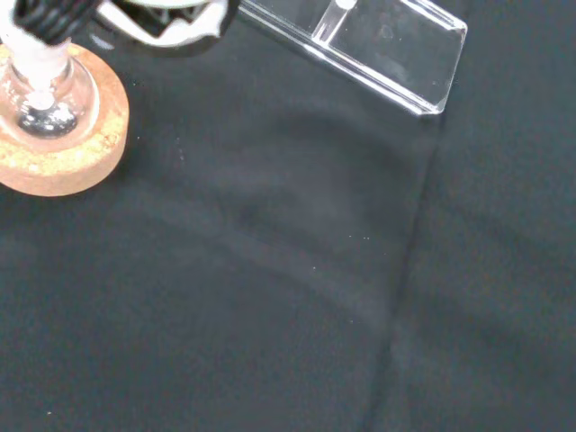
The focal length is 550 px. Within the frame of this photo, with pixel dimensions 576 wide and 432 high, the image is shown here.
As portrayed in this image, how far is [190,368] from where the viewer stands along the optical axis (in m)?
0.284

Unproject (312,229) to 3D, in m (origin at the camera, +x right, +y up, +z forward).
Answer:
(0.013, -0.007, 0.337)

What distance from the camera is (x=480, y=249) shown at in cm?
37.6

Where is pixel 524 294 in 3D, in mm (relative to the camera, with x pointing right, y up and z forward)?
(158, -53, 376)

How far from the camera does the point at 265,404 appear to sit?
0.291 metres

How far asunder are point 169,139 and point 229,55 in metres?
0.076

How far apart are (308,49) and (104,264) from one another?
20.3 centimetres

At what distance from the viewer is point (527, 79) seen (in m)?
0.453

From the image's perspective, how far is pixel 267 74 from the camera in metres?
0.365

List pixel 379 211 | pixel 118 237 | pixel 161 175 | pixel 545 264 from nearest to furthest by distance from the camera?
pixel 118 237 → pixel 161 175 → pixel 379 211 → pixel 545 264

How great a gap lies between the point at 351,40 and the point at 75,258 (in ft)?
0.801

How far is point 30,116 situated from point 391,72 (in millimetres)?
248

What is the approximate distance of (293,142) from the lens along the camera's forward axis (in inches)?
13.91

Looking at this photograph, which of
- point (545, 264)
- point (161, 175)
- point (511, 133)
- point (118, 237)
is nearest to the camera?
point (118, 237)

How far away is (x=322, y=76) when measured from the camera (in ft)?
1.247

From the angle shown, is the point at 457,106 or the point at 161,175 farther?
the point at 457,106

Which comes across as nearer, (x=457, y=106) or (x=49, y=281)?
(x=49, y=281)

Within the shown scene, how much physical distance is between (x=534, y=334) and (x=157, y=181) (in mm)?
262

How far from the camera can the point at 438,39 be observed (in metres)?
0.431

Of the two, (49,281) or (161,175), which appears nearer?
(49,281)

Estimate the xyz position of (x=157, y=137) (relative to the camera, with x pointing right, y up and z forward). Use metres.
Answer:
(-0.078, 0.047, 0.322)

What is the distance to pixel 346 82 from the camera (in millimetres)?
386

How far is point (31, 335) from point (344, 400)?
16.5cm
